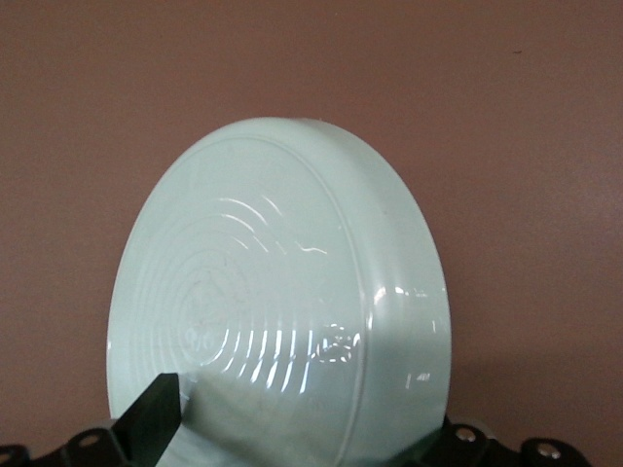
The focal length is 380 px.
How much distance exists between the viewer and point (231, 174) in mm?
146

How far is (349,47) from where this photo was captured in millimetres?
244

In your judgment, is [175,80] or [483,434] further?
[175,80]

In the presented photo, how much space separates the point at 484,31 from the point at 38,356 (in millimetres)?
337

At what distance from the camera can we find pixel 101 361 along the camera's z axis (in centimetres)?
21.1

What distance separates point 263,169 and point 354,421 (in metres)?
0.088

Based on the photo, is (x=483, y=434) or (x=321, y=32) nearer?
(x=483, y=434)

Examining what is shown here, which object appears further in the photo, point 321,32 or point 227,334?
point 321,32

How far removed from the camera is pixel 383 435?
10.4 centimetres

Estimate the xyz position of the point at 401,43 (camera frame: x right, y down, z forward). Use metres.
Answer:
(0.057, -0.127, 0.244)

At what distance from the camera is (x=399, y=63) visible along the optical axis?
24.1cm

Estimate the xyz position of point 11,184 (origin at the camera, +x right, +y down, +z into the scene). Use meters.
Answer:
(-0.188, -0.033, 0.231)

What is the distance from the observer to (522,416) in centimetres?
20.1

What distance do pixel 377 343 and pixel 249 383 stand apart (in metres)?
0.051

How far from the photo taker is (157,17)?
9.86 inches

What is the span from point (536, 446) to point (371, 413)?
0.141 feet

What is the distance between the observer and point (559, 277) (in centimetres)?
21.4
